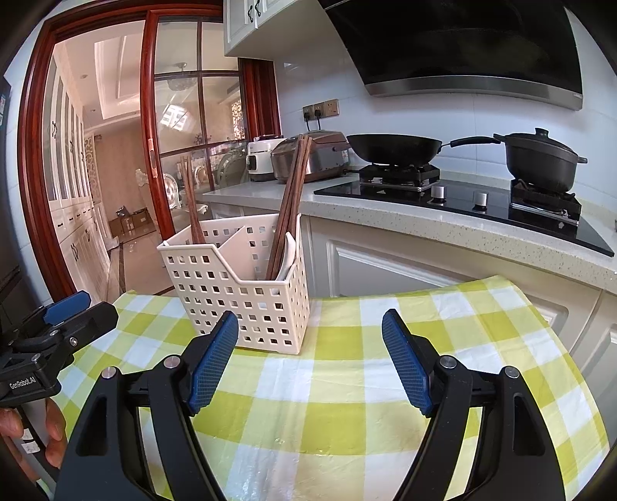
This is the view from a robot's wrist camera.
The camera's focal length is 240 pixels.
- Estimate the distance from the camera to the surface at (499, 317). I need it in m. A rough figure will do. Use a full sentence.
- In camera coordinates, the surface at (499, 317) has a depth of 0.25 metres.
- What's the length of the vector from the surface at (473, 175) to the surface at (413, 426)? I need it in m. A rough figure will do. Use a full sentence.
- The actual distance between the surface at (473, 175) and the surface at (413, 426) is close to 0.91 metres.
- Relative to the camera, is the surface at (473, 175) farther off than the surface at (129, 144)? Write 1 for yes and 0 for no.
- 0
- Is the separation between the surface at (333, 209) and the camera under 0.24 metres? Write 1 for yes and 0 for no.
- 0
